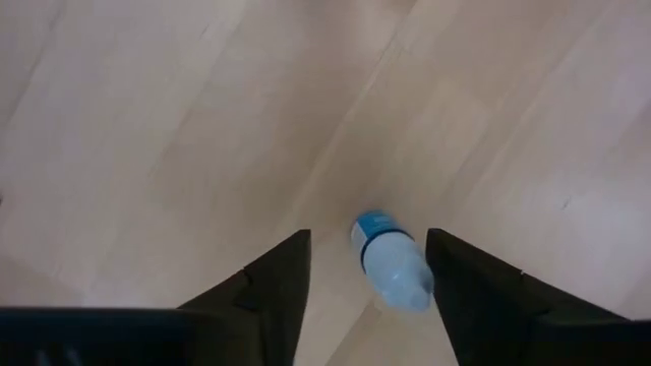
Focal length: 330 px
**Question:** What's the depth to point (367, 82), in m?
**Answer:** That's 0.117 m.

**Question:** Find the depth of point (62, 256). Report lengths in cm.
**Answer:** It's about 12.1 cm away.

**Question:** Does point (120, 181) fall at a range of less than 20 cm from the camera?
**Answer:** yes

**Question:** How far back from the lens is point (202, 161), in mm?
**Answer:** Roughly 118 mm.

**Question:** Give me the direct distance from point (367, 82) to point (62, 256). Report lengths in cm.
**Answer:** It's about 12.9 cm.

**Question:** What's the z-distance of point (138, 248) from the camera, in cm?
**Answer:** Approximately 12.2 cm.

